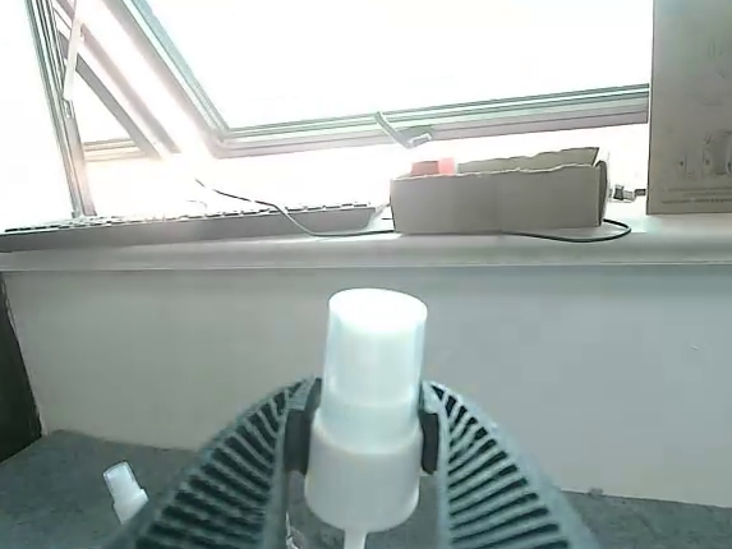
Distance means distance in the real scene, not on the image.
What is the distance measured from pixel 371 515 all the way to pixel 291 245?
0.428 metres

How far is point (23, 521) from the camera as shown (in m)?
0.625

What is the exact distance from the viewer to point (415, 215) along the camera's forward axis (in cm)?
48.3

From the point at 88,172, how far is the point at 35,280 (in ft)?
0.649

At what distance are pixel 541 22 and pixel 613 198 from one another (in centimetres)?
27.3

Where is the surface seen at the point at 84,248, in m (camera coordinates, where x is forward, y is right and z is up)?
(0.650, -0.307, 0.029)

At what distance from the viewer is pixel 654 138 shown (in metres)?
0.448

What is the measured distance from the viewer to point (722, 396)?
465 mm

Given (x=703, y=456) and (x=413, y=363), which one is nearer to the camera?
(x=413, y=363)

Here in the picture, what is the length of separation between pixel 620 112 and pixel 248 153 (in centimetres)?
52.0

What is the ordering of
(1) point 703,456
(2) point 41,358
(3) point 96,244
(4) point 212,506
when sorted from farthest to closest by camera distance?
(2) point 41,358 > (3) point 96,244 > (1) point 703,456 > (4) point 212,506

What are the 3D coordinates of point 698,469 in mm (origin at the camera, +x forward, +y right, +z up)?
(492, 291, -171)

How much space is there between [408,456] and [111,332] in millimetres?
676

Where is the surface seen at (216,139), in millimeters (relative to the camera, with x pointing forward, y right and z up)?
(873, -222, 200)

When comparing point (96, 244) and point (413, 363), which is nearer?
point (413, 363)

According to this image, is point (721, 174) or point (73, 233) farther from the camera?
point (73, 233)

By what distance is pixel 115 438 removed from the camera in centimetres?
77.1

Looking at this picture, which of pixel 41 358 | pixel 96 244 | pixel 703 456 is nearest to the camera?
pixel 703 456

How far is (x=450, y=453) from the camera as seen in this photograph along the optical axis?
0.103 m

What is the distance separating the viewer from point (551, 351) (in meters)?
0.511

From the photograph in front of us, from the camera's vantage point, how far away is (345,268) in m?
0.560

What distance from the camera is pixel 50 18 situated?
2.602ft

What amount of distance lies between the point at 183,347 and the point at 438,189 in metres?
0.373
